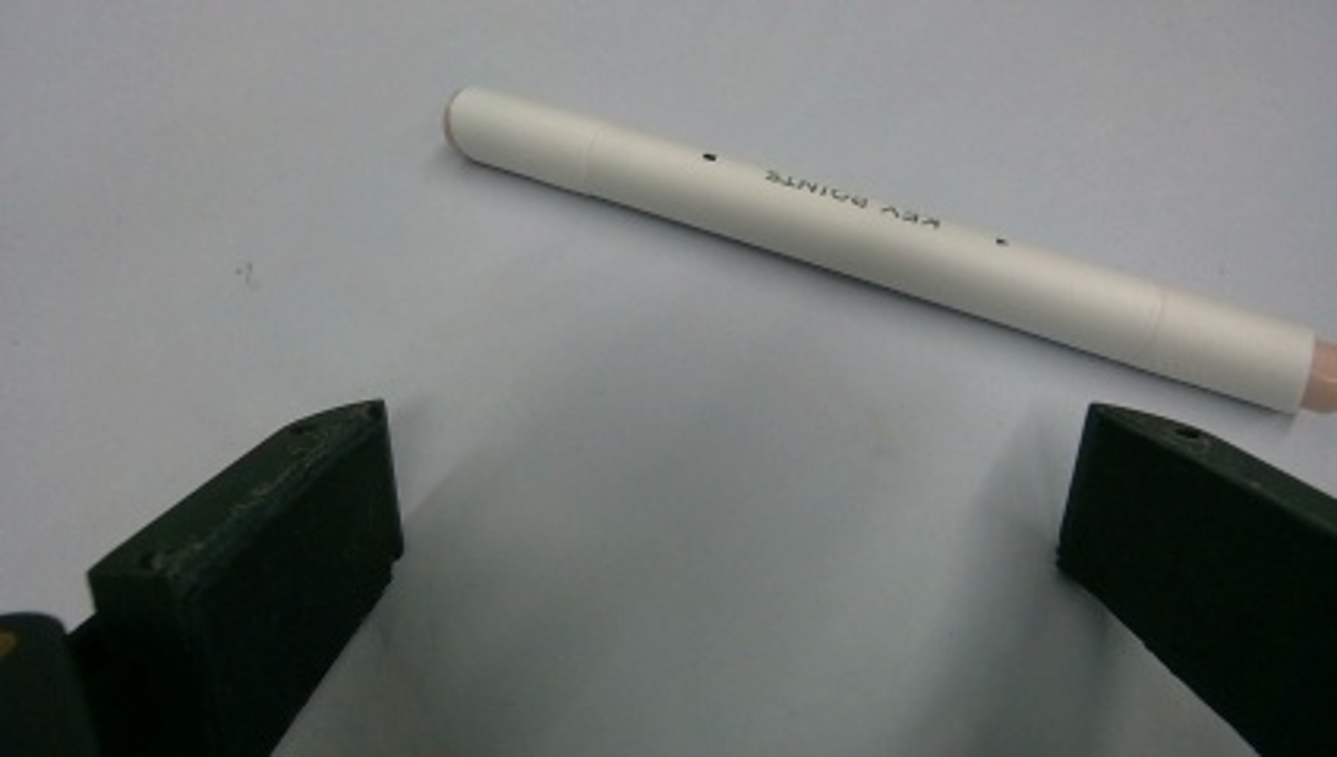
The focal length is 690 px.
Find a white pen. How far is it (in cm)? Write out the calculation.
Position in the image: (881, 247)
Opposite edges: (883, 285), (905, 213)
Span in the image = sqrt((905 - 883)^2 + (285 - 213)^2) = 75 px
True span ≈ 1.2 cm
Depth = focal length * true span / span in the image = 690 * 1.2 / 75 = 11.0 cm
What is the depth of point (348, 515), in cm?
7.4
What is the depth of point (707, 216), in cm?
11.6
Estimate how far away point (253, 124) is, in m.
0.135
